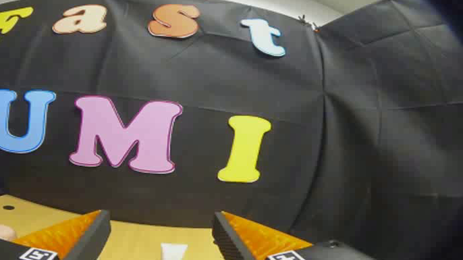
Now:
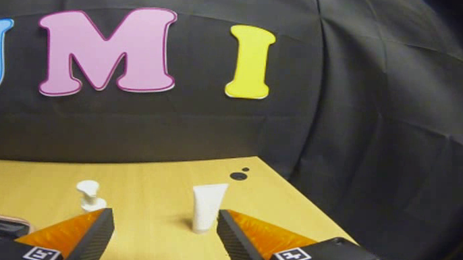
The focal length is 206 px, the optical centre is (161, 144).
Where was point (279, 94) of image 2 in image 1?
[269, 177]
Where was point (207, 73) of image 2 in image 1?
[203, 160]
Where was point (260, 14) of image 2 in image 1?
[260, 101]
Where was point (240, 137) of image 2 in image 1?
hidden
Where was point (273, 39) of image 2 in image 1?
[268, 127]
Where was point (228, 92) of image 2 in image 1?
[220, 177]
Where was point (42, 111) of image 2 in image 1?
[68, 173]
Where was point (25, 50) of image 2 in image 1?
[62, 125]
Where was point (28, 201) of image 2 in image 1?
hidden
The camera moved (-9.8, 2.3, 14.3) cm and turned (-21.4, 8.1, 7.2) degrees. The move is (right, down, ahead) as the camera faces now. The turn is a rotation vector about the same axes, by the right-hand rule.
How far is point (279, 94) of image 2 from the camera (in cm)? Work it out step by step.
Same point in image 1: (269, 177)
Lens distortion: too large to triangulate
Depth by eye ~ 62.7 cm
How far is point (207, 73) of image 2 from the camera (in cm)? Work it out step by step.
Same point in image 1: (203, 160)
Lens distortion: too large to triangulate
Depth by eye ~ 55.9 cm
